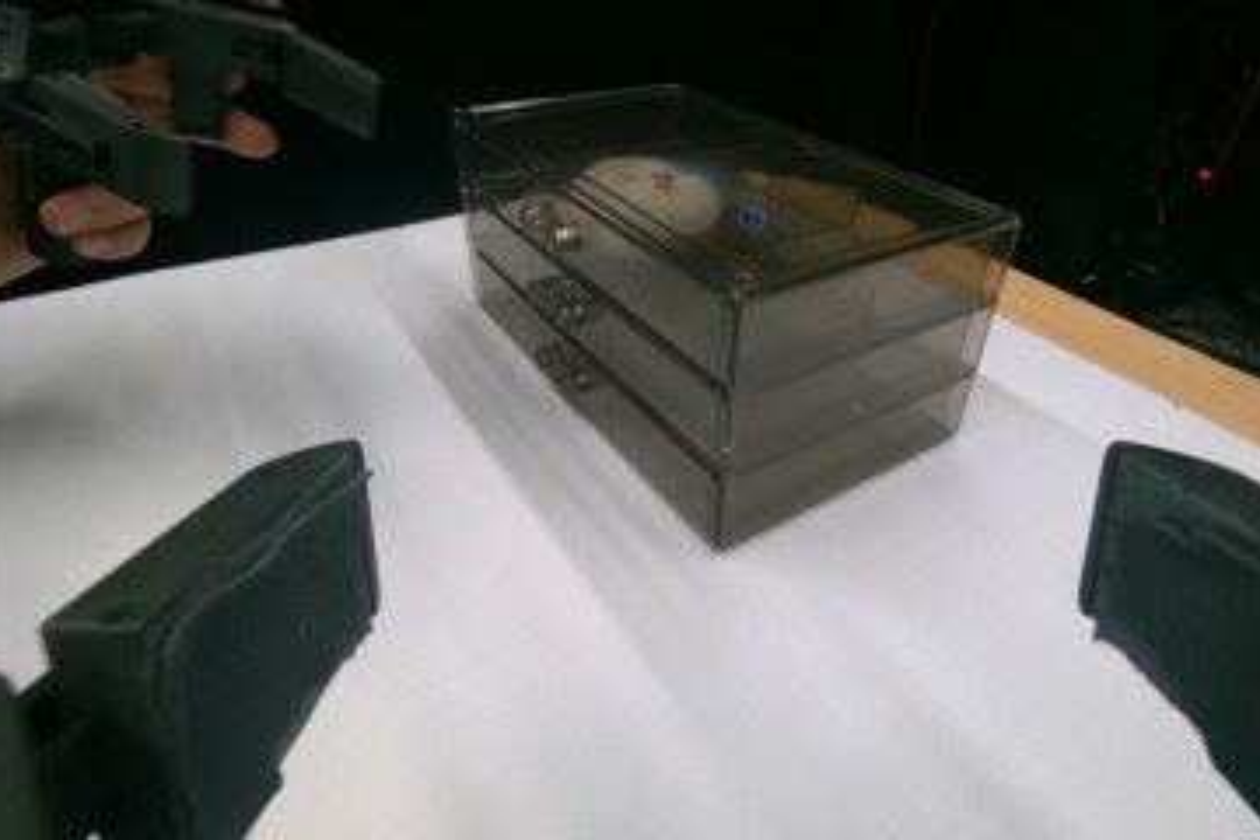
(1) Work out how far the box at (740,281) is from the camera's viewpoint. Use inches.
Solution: 8.9
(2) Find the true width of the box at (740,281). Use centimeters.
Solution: 25.8
